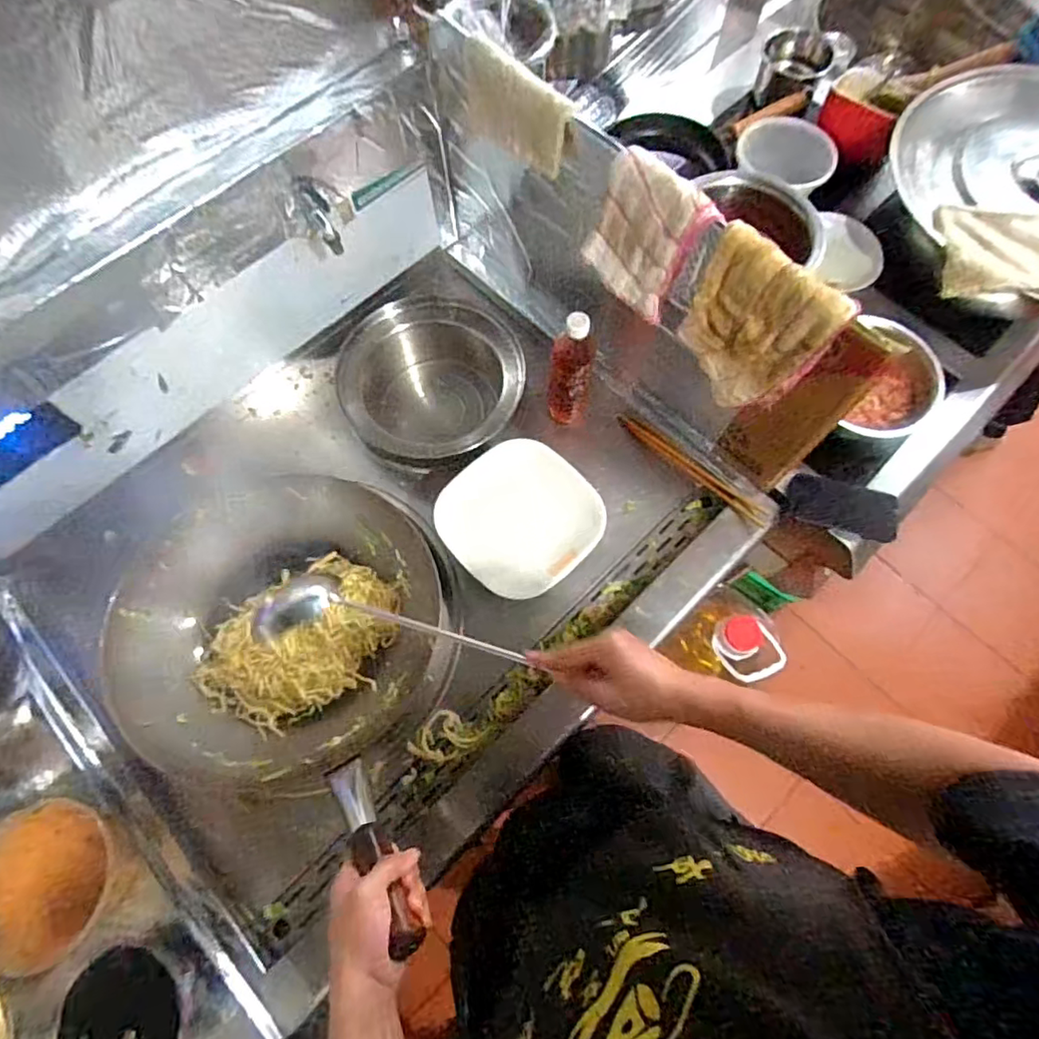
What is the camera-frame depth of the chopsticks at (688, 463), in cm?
98.9
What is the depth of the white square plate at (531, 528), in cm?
87.6
